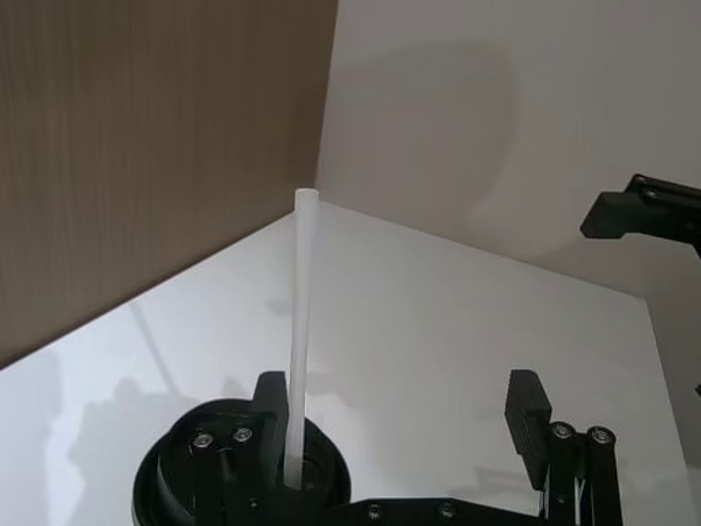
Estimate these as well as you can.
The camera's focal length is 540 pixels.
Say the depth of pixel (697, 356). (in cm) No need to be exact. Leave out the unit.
71
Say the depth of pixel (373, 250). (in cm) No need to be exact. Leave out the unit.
71
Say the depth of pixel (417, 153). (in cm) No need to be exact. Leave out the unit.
75
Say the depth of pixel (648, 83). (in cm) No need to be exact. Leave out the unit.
60
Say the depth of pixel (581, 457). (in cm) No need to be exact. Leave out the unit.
15
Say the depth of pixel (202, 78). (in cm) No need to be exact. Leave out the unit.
51
